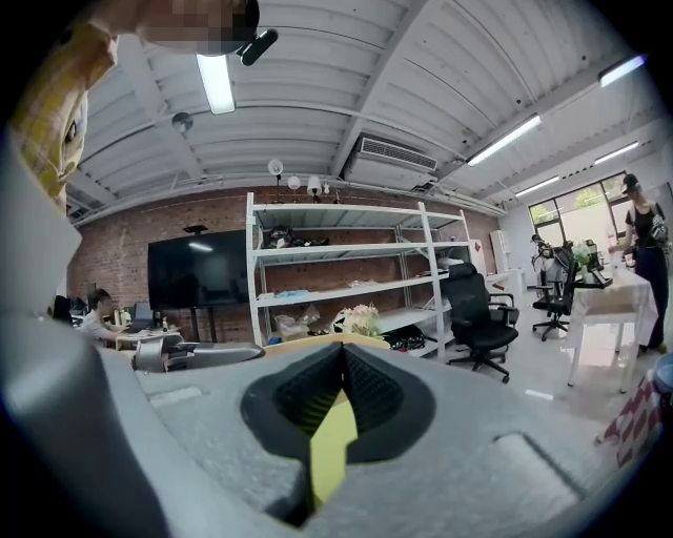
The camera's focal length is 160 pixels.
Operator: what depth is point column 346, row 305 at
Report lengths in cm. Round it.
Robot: 229 cm from the camera.
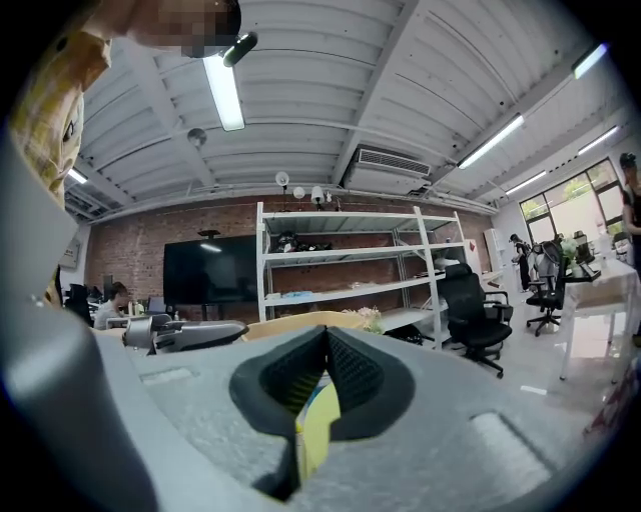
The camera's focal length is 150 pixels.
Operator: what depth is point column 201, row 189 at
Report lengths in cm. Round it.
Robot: 209 cm from the camera.
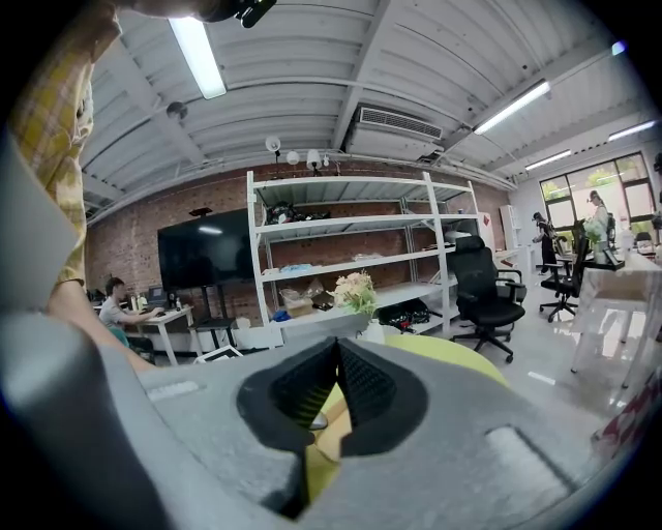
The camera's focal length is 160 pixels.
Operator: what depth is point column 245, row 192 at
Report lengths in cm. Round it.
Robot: 203 cm from the camera.
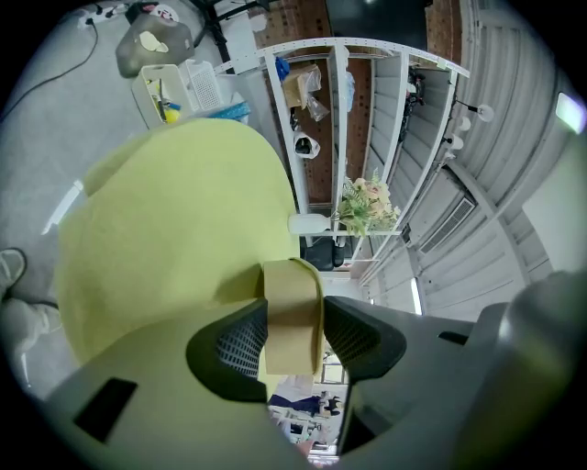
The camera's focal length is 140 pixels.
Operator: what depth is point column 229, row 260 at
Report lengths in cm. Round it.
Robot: 17 cm from the camera.
